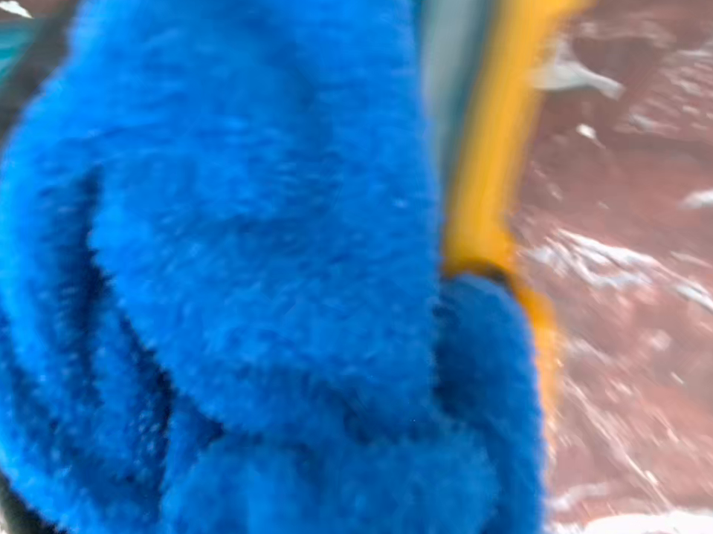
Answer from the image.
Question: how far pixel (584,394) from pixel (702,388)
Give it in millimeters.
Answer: 34 millimetres.

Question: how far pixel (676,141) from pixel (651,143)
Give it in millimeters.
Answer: 6 millimetres.

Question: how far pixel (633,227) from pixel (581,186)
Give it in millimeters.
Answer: 20 millimetres.

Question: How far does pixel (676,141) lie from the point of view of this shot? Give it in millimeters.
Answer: 151 millimetres.

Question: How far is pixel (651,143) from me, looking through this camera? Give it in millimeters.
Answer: 152 millimetres.

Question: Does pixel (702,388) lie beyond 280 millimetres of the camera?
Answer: No.

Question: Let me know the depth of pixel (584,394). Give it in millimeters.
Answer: 180 millimetres.

